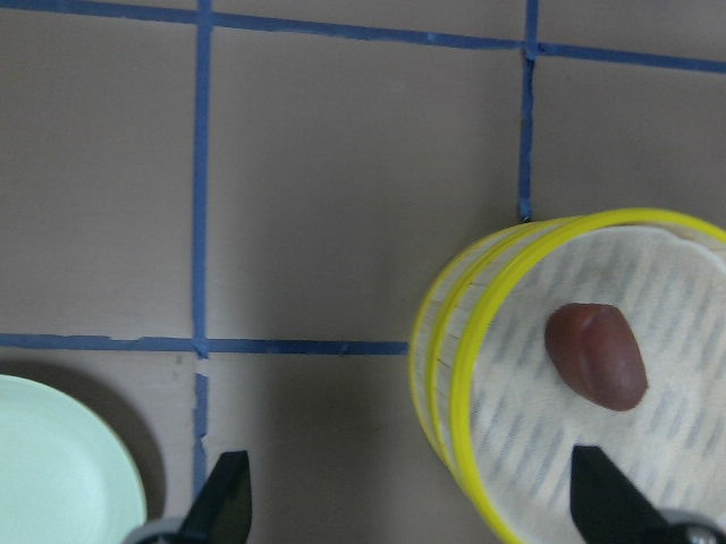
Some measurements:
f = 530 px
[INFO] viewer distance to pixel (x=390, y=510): 40.5 centimeters
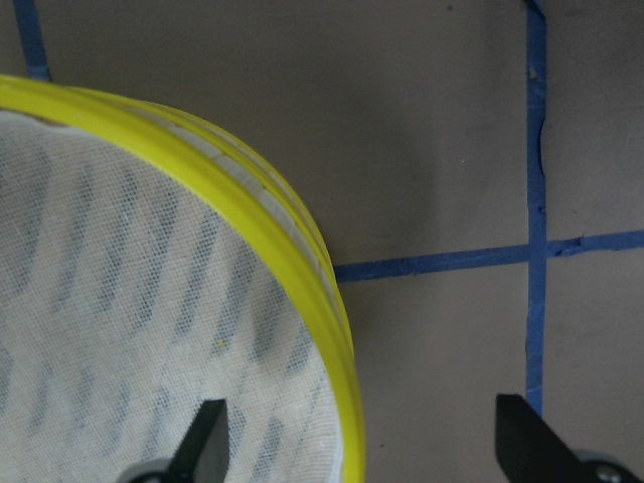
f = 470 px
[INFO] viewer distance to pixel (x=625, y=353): 27.0 centimeters
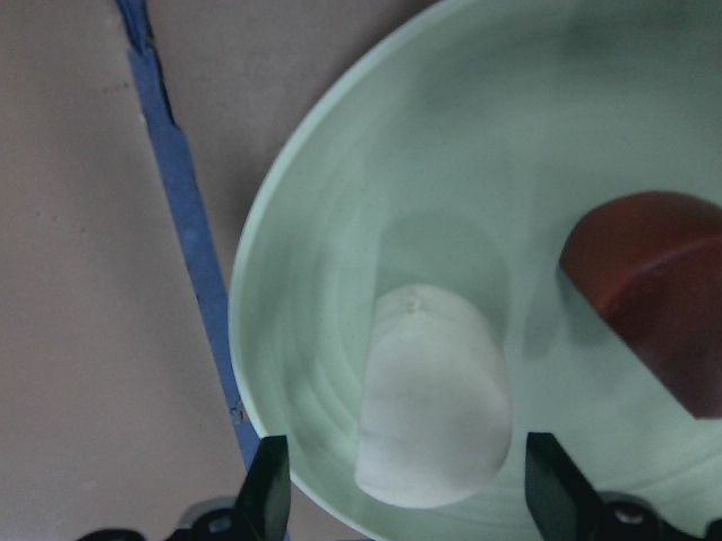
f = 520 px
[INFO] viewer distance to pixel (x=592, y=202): 14.0 centimeters
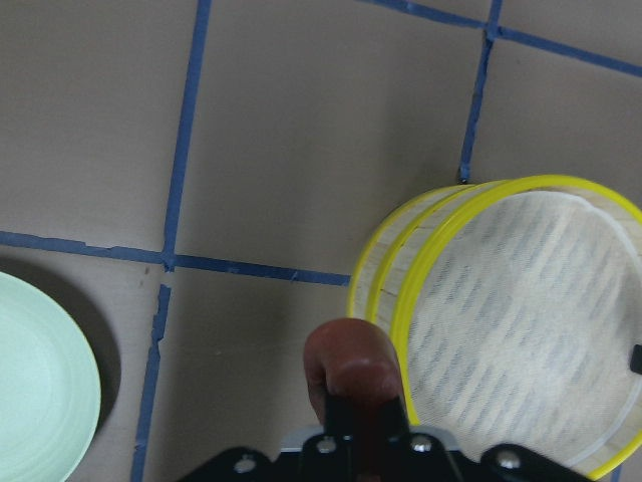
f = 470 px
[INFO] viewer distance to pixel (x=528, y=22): 42.1 centimeters
